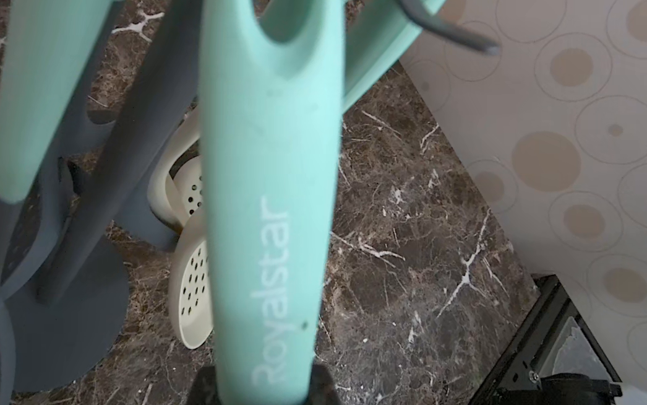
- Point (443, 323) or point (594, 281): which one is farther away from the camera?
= point (594, 281)
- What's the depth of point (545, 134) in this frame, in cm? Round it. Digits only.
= 79
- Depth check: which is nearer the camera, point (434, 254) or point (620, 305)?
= point (434, 254)
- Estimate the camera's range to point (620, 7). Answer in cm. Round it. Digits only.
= 66
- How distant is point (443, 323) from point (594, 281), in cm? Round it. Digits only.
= 36
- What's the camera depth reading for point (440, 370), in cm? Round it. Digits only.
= 62
